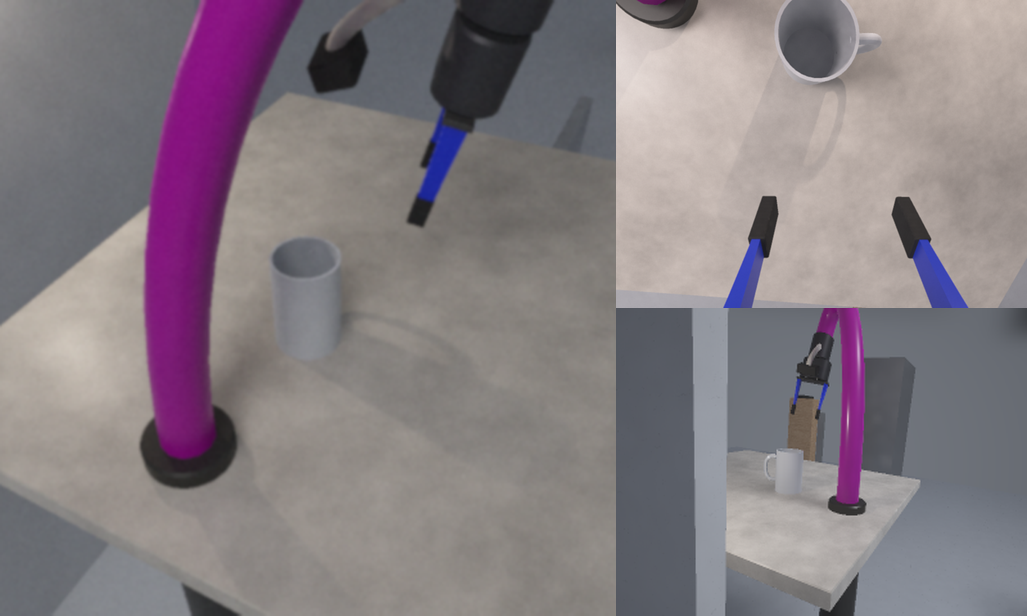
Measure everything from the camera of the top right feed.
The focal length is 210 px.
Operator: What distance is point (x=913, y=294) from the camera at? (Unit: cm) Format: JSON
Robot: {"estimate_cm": 43.9}
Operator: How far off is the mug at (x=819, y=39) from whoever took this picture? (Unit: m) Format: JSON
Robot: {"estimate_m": 0.280}
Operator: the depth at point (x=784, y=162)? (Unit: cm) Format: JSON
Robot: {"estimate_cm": 32.5}
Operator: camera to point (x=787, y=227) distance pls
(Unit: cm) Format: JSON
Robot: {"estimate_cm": 35.8}
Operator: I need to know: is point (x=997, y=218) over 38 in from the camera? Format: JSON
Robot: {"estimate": false}
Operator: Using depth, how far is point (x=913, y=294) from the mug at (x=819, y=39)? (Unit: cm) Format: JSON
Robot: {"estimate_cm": 50.5}
